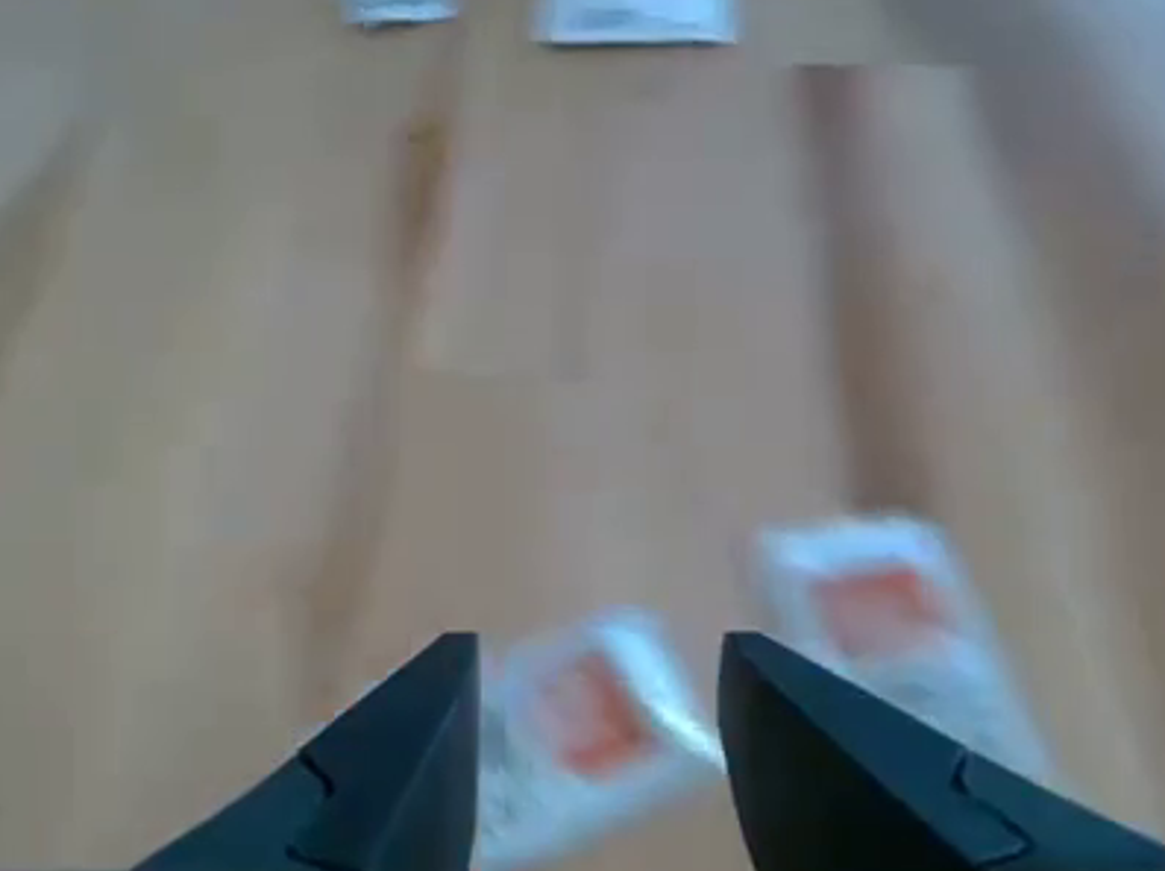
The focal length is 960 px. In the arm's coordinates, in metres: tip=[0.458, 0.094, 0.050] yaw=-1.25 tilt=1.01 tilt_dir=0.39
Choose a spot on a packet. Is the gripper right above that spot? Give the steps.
Packet: pixel (576, 722)
Going straight down, the gripper lands at: (616, 824)
Gap right in the picture ≈ -0.006 m
Gap up in the picture ≈ 0.018 m
Picture right, in the arm's axes = (cos(yaw), sin(yaw)) = (cos(-1.25), sin(-1.25)) = (0.315, -0.949)
Picture up, in the arm's axes = (-sin(yaw), cos(yaw)) = (0.949, 0.315)
Move = gap right * picture right + gap up * picture up = -0.006 * (0.315, -0.949) + 0.018 * (0.949, 0.315) = (0.015, 0.011) m
Target = tip + move = (0.458, 0.094) + (0.015, 0.011) = (0.473, 0.105) m
Length of the move = sqrt(0.015^2 + 0.011^2) = 0.019 m
Lined up (within 0.02 m)? 0.019 < 0.02, so yes
